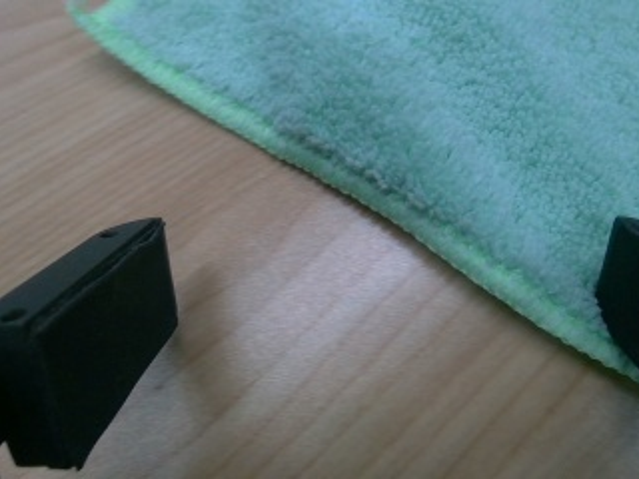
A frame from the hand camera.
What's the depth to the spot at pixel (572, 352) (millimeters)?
87
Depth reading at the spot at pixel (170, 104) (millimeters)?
126
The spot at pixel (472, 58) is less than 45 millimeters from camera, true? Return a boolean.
false
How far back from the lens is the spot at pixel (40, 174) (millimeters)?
122
